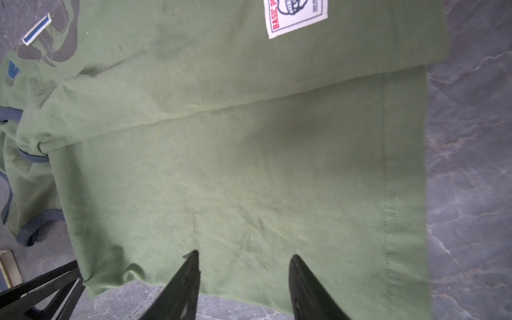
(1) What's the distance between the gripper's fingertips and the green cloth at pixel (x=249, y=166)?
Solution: Approximately 7.9 cm.
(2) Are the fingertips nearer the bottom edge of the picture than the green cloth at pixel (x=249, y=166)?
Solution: Yes.
